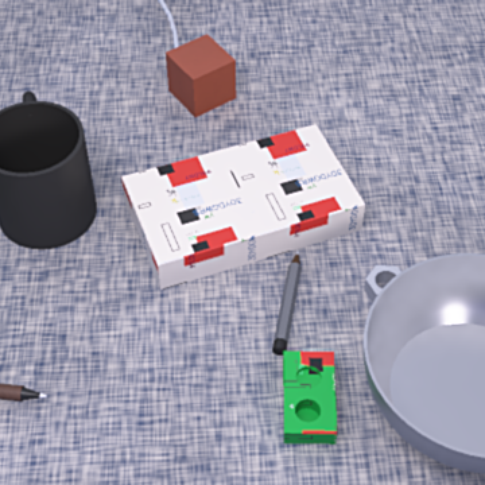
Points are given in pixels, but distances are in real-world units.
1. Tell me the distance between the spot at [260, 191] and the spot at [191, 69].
13.4 centimeters
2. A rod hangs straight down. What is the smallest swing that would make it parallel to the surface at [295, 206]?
90°
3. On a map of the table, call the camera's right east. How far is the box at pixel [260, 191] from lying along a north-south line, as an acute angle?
70°
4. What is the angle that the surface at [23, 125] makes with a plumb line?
0°
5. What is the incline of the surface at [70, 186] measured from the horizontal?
90°
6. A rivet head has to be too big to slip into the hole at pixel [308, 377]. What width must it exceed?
1.7 centimeters
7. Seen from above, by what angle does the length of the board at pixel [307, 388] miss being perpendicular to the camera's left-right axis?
1°
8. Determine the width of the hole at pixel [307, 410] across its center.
1.7 centimeters
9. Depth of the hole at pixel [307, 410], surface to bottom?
1.2 centimeters
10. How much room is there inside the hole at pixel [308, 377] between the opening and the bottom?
0.4 centimeters
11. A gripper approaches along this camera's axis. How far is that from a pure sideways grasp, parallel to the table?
51°
